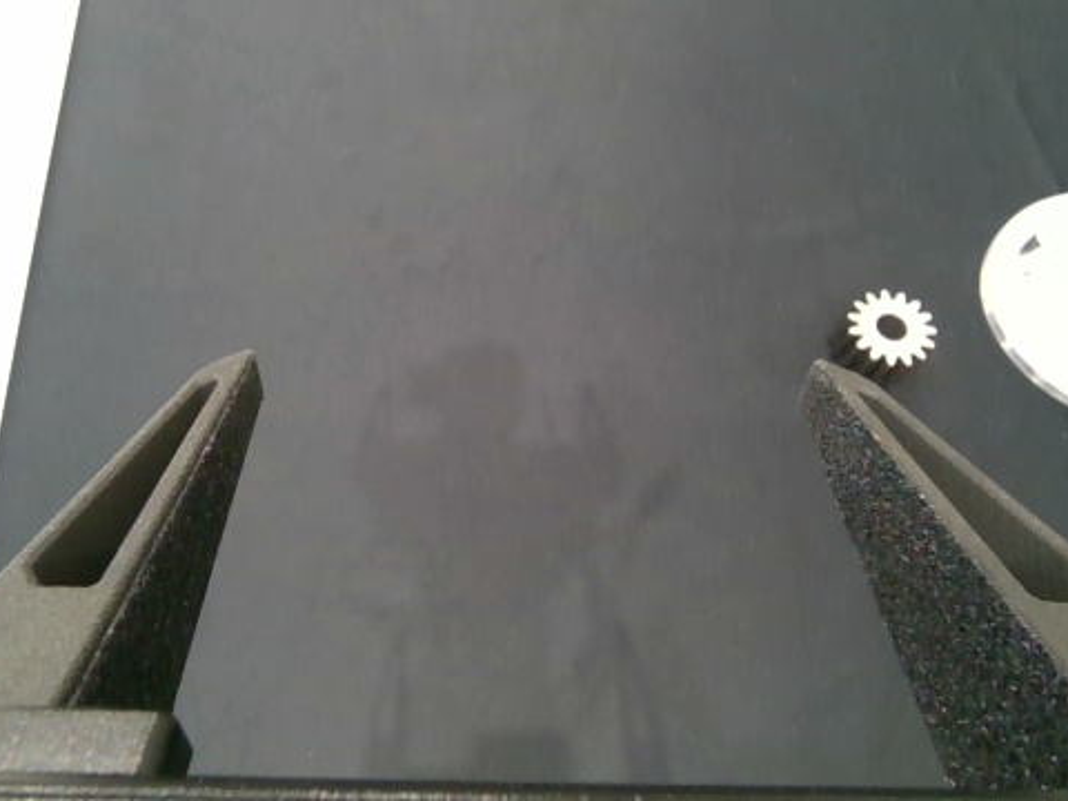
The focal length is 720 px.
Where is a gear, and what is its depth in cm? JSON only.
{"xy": [884, 334], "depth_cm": 36.7}
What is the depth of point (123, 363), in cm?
39.6
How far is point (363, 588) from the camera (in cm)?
34.8
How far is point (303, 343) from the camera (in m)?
0.397
